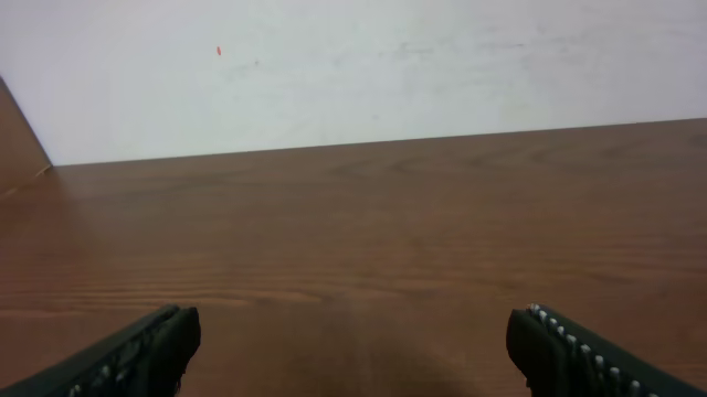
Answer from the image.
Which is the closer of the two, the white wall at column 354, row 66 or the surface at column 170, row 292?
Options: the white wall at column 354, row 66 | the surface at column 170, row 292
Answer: the surface at column 170, row 292
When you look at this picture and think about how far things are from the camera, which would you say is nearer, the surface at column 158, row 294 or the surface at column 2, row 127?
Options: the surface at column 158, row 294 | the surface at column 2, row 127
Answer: the surface at column 158, row 294
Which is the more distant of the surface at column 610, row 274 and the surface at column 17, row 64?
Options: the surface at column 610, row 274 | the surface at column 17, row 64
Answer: the surface at column 17, row 64
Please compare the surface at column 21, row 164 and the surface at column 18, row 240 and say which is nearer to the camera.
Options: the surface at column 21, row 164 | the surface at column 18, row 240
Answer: the surface at column 18, row 240
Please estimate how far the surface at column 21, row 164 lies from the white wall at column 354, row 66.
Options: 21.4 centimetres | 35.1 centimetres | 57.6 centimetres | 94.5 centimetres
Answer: 57.6 centimetres
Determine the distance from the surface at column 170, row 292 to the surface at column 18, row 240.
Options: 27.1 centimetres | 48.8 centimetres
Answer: 27.1 centimetres
